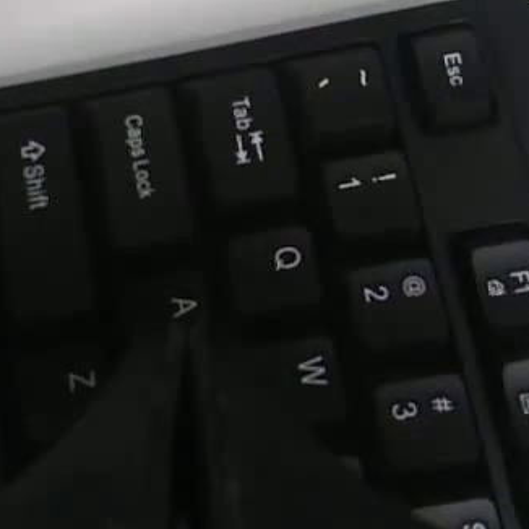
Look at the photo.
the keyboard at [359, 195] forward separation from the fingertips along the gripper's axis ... 2.7 cm
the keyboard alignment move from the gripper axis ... Right: 3.0 cm and up: 2.6 cm
